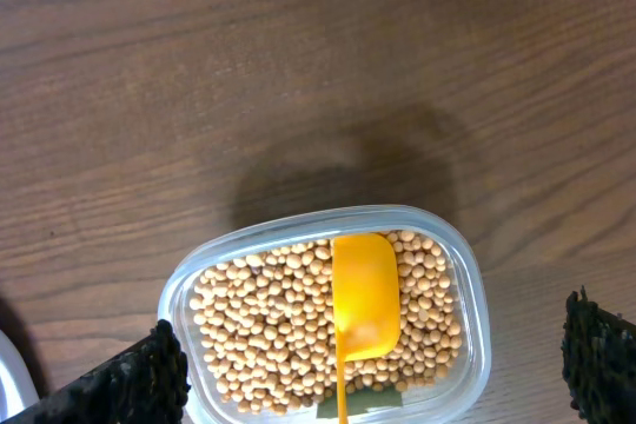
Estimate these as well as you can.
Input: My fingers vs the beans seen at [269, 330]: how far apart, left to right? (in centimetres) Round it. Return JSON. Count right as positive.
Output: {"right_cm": -5}
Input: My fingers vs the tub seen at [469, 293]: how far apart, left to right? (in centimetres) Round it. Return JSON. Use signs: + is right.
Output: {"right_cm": 5}
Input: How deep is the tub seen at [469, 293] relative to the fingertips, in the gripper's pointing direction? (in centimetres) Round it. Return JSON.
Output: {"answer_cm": 8}
